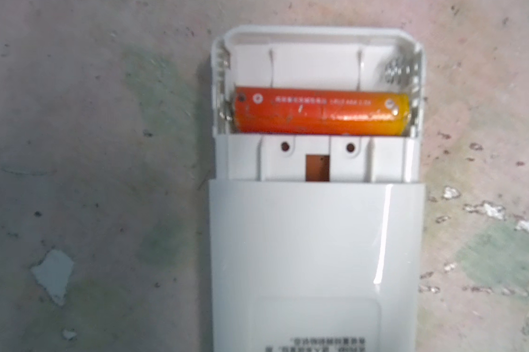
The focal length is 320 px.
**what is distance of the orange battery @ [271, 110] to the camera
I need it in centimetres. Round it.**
Estimated at 8cm.

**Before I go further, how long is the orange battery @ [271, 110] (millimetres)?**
I make the orange battery @ [271, 110] about 44mm.

